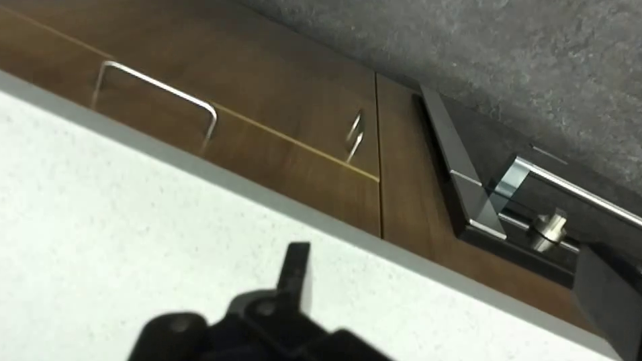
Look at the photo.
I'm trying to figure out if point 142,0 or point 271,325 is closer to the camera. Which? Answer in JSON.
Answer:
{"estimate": "point 271,325"}
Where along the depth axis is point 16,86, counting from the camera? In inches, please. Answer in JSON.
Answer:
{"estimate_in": 13.6}
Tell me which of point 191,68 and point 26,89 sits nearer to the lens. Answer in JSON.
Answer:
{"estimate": "point 26,89"}
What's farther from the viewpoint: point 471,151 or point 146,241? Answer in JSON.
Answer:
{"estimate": "point 471,151"}
